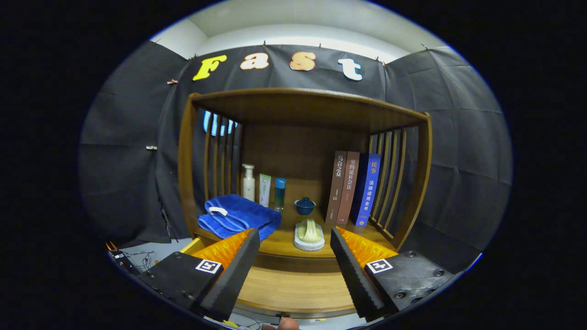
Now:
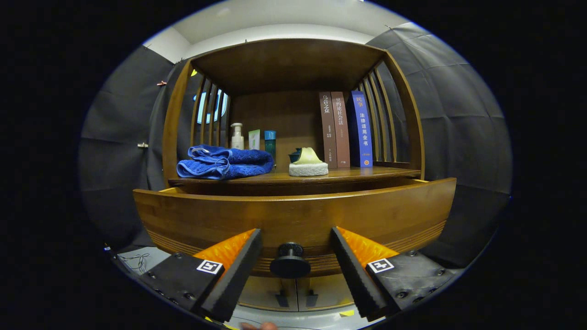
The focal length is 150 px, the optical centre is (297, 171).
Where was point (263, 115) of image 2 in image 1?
[276, 152]
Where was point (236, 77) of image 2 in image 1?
[248, 114]
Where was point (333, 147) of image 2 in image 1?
[335, 209]
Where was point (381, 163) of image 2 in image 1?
[375, 224]
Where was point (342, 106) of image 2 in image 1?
[355, 170]
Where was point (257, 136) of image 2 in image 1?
[268, 182]
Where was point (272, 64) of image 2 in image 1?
[290, 110]
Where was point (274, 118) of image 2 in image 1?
[287, 156]
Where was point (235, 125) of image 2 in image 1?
[247, 168]
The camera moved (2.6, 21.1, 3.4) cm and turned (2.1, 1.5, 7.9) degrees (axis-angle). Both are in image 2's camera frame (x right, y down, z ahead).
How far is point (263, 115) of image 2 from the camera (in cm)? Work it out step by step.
Match in image 1: (276, 152)
Lens distortion: too large to triangulate
Depth ≈ 56.9 cm
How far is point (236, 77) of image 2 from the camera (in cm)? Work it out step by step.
Match in image 1: (248, 114)
Lens distortion: too large to triangulate
Depth ≈ 39.2 cm
